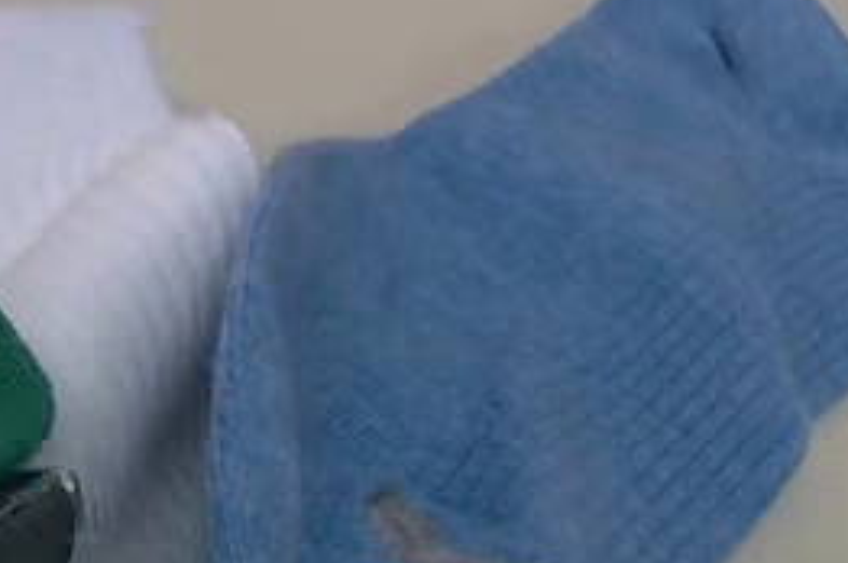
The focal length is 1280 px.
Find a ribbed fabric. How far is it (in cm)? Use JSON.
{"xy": [545, 325], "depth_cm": 17.9}
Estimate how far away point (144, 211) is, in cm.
13.3
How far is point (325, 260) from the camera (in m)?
0.164
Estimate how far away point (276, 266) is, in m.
0.145
